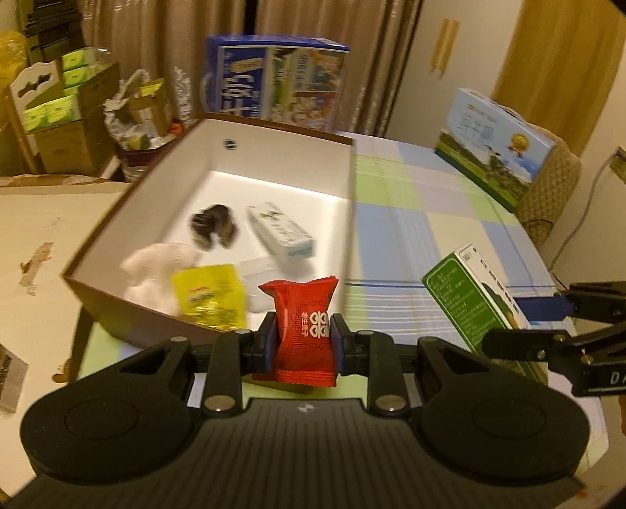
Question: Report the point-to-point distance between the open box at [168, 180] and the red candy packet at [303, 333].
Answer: ~31.7 cm

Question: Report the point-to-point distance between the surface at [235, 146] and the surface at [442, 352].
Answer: ~44.8 cm

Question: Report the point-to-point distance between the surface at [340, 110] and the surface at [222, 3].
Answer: ~86.3 cm

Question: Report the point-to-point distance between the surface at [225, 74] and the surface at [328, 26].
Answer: ~106.7 cm

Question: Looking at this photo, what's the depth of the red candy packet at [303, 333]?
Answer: The depth is 13.2 cm.

